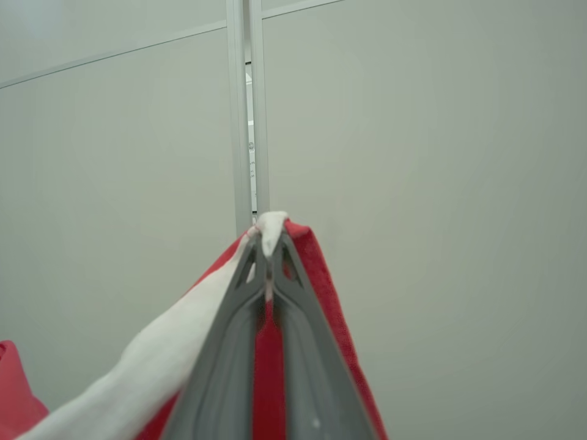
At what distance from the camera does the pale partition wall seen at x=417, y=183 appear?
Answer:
roughly 0.488 metres
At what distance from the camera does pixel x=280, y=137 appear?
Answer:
roughly 0.526 metres
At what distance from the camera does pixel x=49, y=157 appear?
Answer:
roughly 0.601 metres
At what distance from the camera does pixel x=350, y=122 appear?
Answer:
roughly 0.501 metres
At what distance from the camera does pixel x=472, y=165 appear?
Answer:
roughly 0.474 metres
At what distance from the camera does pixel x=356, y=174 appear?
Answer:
roughly 0.503 metres
